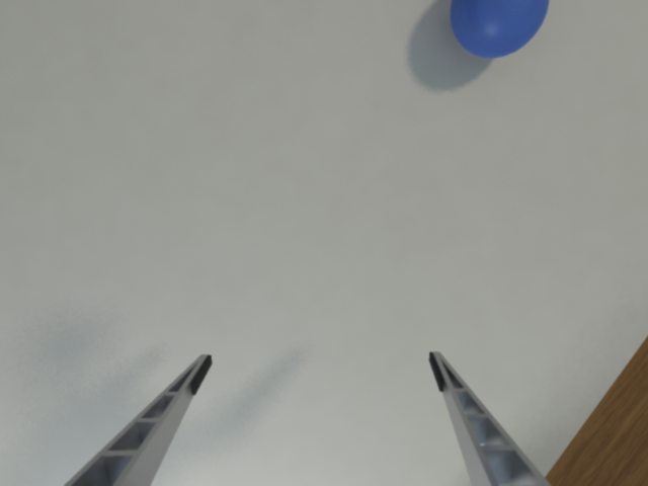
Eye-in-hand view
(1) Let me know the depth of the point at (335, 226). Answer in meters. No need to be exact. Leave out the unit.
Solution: 0.24
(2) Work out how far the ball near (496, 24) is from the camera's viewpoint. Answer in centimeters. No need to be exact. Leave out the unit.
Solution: 17
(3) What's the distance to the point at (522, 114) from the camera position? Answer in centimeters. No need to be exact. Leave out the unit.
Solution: 21
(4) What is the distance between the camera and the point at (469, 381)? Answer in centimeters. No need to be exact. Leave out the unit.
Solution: 27
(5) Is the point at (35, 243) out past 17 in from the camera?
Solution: No.
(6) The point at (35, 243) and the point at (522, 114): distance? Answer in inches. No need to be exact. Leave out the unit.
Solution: 12
